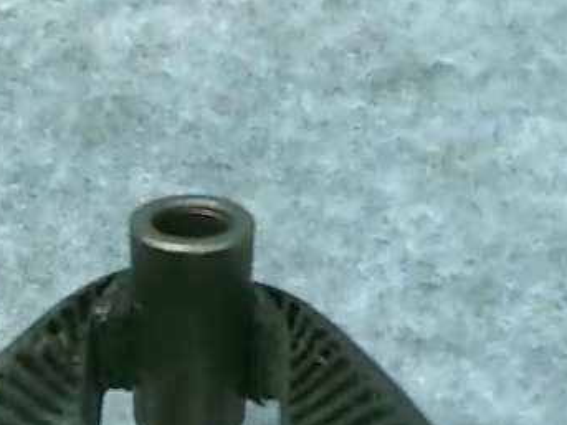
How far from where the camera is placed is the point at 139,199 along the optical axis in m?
0.152

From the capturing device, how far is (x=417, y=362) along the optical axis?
14.4 cm

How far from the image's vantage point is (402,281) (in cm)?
14.5

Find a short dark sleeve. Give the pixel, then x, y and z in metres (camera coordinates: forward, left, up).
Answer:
(190, 305), at (0.106, 0.013, -0.013)

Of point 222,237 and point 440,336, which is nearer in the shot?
point 222,237

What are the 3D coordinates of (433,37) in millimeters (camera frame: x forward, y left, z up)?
(148, -30, 35)

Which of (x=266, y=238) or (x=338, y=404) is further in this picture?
(x=266, y=238)

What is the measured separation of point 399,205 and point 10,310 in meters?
0.082

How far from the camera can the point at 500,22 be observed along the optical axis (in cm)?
14.7

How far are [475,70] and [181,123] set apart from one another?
2.34 inches

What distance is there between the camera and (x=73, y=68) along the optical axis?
155 millimetres

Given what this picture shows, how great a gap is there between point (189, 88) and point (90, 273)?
0.142 ft

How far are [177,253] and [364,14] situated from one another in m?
0.072

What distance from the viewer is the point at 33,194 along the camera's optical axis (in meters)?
0.155

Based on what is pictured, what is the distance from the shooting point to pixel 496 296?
0.471 feet

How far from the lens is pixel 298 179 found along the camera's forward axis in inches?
5.85

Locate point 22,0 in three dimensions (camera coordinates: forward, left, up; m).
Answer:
(0.158, 0.057, 0.046)
